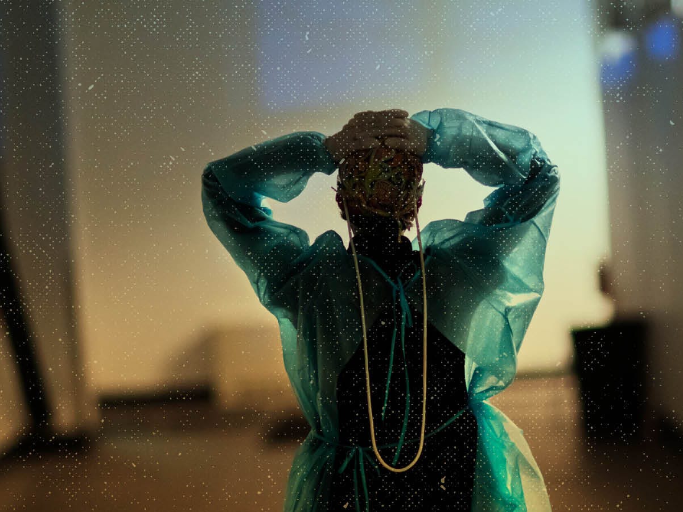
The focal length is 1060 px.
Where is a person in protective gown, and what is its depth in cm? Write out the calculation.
Pixel: (398, 308)
Endpoints: (366, 114), (431, 510)
Size in the image = √((431 − 366)² + (510 − 114)²) = 401 px
Physical size ≈ 77.0 cm
Distance from the camera = focal length × physical size / size in the image = 1060 × 77.0 / 401 = 203.5 cm
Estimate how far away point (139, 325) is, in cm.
242.5
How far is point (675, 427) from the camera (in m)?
2.626
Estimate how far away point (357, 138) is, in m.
1.965
